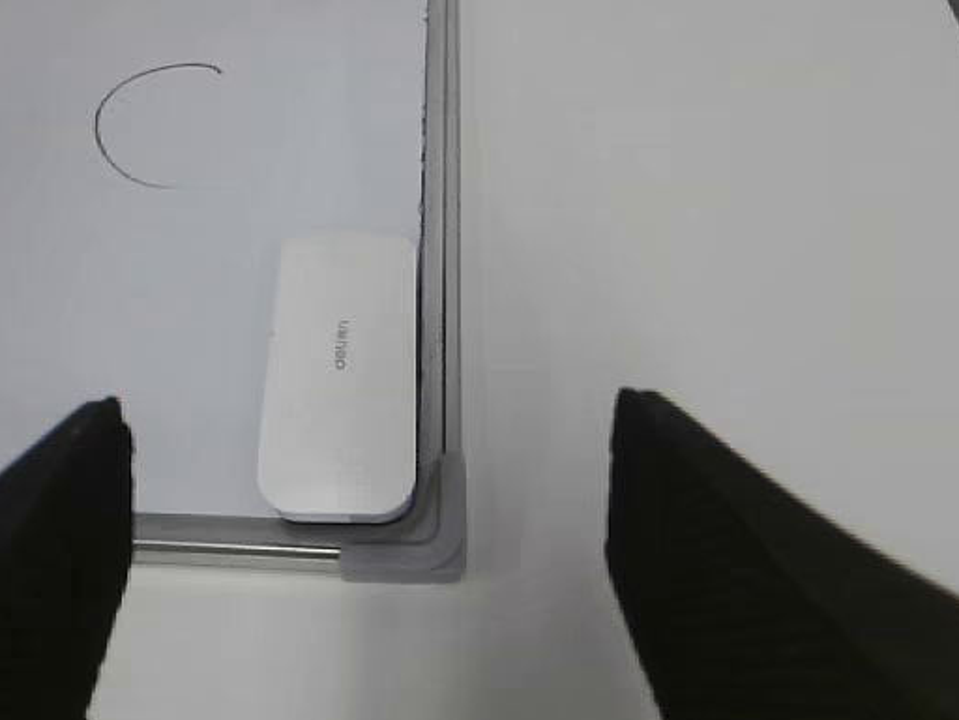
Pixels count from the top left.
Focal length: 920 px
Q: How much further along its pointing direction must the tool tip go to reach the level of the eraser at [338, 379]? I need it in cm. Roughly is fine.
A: 22
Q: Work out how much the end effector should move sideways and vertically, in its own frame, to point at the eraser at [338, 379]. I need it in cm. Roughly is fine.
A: left: 1; down: 12
